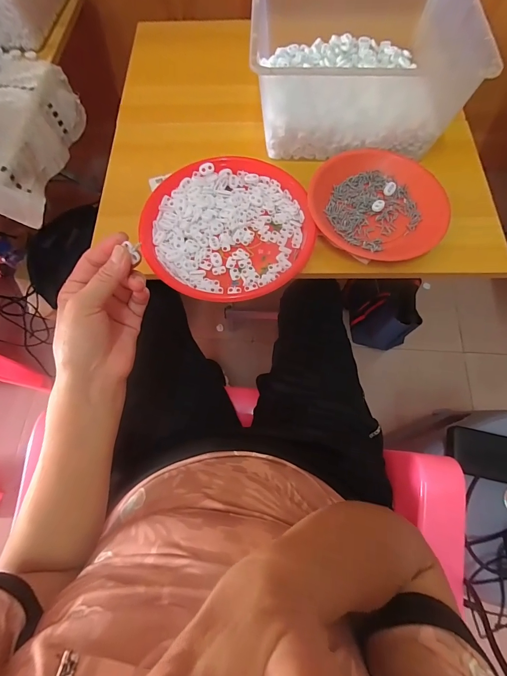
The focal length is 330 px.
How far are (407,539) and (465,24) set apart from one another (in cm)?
62.3

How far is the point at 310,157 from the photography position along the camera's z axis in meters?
0.514

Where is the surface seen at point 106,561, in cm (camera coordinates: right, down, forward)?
(-12.7, 19.2, 28.3)

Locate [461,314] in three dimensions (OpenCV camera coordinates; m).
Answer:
(0.598, -0.067, 0.944)

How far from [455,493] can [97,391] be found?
378 mm

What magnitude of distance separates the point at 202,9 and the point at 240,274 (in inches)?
28.82

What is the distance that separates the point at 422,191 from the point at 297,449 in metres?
0.419

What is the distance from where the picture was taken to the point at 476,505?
52.0cm

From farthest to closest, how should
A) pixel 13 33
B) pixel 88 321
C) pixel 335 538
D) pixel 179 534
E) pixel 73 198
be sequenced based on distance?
1. pixel 73 198
2. pixel 13 33
3. pixel 179 534
4. pixel 88 321
5. pixel 335 538

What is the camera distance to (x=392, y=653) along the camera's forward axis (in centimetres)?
21.5

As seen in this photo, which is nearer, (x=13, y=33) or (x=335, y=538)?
(x=335, y=538)

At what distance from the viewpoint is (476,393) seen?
0.882 m

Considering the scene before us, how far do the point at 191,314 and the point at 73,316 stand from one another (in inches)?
34.07

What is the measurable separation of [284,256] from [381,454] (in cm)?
30.8

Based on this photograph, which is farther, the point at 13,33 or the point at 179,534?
the point at 13,33

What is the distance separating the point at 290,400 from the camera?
1.667ft

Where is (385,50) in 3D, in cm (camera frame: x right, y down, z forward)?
(22.3, -48.6, 55.4)

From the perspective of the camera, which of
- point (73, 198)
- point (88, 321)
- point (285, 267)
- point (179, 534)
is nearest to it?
point (88, 321)

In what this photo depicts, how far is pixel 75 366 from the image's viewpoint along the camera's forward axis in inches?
10.09

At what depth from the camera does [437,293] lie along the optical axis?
960 millimetres

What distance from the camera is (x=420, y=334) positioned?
0.929 metres

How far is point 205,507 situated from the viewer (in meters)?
0.322

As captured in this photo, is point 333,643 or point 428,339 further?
point 428,339
